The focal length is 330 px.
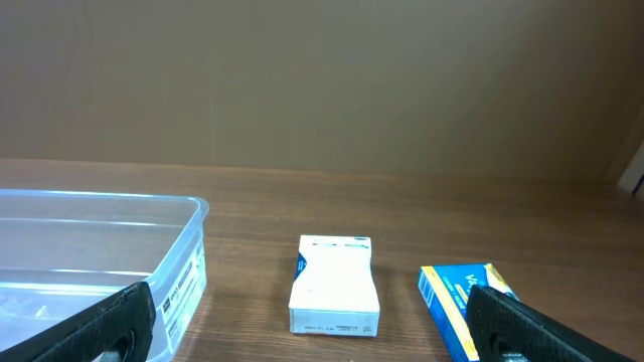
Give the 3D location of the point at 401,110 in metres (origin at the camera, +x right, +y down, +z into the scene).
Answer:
(0.148, -0.125, 0.584)

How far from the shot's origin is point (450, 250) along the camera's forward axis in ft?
1.38

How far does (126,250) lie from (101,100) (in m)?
0.38

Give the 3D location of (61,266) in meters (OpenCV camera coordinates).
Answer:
(-0.292, 0.099, 0.367)

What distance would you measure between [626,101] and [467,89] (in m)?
0.28

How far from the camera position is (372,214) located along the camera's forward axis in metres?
0.50

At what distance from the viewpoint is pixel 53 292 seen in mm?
336

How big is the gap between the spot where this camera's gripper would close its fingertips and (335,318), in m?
0.21

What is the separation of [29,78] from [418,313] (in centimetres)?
74.2

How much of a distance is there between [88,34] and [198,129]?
0.23 metres

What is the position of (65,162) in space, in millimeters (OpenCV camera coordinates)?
(-508, -35, 649)

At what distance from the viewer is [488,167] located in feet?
2.06

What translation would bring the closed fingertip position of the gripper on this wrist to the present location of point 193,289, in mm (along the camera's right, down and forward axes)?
(-118, 69, 213)

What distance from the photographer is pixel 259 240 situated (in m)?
0.43

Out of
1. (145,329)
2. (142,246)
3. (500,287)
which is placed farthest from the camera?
(142,246)

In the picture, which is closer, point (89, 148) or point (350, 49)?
point (350, 49)

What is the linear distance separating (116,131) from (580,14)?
2.706 ft

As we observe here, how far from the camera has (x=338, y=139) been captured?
24.10 inches

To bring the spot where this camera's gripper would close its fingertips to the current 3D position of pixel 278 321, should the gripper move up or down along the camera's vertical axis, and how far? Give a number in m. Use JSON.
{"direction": "down", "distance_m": 0.102}

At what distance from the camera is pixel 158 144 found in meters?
0.63

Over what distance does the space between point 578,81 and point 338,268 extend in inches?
21.47

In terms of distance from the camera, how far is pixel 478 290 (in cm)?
9.0

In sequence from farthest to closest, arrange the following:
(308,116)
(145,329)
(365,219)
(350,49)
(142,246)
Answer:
(308,116) > (350,49) > (365,219) > (142,246) > (145,329)

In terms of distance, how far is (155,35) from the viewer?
543 millimetres

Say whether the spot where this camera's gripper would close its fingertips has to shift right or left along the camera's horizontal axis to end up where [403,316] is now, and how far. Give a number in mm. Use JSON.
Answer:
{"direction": "right", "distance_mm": 84}

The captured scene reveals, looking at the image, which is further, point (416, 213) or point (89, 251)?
point (416, 213)

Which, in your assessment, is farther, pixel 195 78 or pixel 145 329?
pixel 195 78
